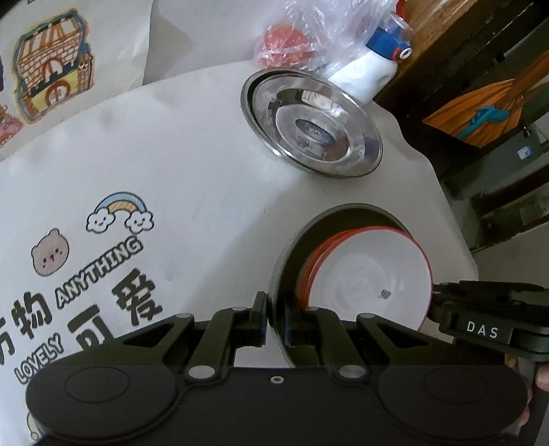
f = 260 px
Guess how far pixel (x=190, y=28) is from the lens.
7.8 in
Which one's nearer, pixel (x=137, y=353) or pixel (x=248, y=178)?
pixel (x=137, y=353)
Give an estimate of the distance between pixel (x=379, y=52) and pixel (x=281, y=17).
5.1 in
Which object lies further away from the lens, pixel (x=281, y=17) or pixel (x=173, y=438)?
pixel (x=281, y=17)
